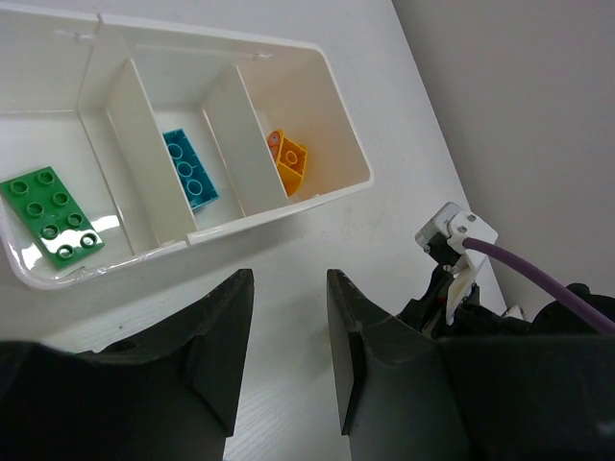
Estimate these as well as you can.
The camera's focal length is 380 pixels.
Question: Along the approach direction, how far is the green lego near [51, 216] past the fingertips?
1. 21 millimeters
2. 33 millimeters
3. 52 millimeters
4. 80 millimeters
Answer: 4

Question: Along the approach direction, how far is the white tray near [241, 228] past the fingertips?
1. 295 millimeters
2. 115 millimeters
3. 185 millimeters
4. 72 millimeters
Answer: 4

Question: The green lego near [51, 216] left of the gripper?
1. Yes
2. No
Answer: 1

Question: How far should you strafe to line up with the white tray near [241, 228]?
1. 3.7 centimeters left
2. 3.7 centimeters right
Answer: 1

